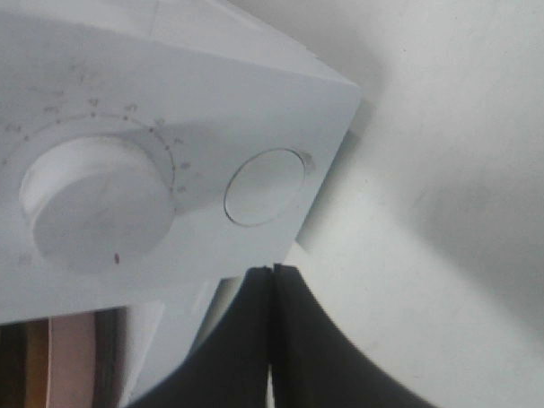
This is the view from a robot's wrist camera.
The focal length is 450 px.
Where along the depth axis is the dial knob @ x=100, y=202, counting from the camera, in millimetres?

Looks like 111 mm.

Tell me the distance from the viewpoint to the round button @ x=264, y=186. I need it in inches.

6.3 in.

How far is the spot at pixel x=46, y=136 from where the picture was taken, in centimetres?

Looks like 11.0 cm.

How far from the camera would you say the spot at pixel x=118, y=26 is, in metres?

Estimated at 0.108 m.

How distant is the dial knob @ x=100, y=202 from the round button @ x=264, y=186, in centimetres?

That's roughly 6.4 cm.

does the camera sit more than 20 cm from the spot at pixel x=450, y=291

No.

